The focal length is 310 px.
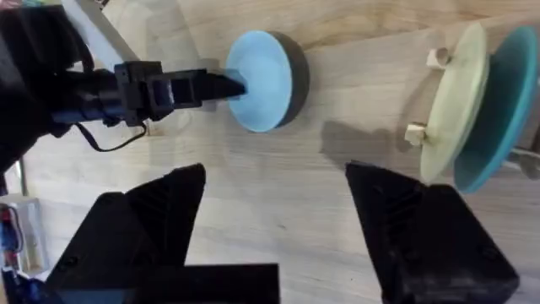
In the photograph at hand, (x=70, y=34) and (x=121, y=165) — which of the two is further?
(x=121, y=165)

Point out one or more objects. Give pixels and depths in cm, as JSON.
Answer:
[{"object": "teal plate", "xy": [499, 110], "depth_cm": 18.4}]

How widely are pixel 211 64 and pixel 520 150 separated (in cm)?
34.5

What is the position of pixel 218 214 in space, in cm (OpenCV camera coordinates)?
(-7.8, 9.7, 44.3)

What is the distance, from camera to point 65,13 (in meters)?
0.312

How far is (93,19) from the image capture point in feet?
1.048

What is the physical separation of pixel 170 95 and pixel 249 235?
8.37 inches

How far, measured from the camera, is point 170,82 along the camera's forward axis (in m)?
0.322

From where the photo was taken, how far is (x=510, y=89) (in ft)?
0.577

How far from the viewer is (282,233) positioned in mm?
393

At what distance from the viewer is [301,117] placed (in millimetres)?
355

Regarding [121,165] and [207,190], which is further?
[121,165]

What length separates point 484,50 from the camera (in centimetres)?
17.3

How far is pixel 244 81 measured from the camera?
14.57 inches

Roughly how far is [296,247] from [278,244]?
0.025 meters

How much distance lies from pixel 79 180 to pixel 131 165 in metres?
0.175

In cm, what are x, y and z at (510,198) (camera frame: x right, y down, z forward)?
(20.5, 4.5, 26.7)
